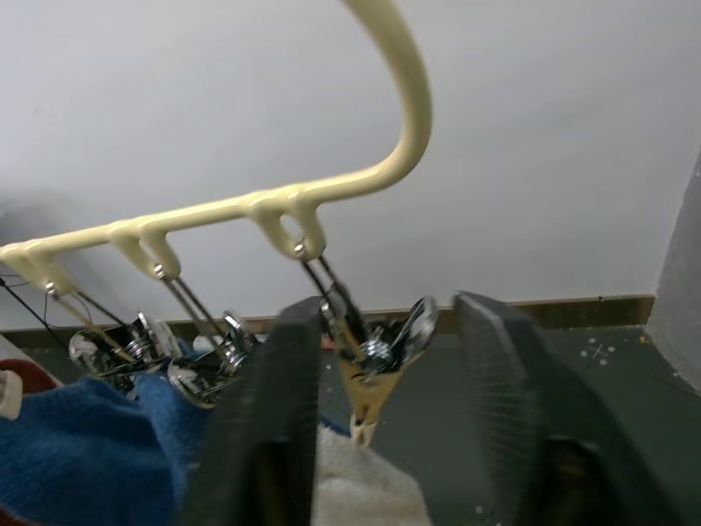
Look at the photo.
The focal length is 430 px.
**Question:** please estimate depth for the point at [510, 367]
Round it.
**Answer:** Somewhere near 7 cm.

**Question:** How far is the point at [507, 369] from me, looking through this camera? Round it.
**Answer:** Somewhere near 7 cm.

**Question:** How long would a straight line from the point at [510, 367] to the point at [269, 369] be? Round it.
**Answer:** Close to 4 cm.

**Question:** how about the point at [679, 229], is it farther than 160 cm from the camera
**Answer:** No.

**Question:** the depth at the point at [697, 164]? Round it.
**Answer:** 73 cm or so.

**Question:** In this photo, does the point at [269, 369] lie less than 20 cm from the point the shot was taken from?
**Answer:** Yes.

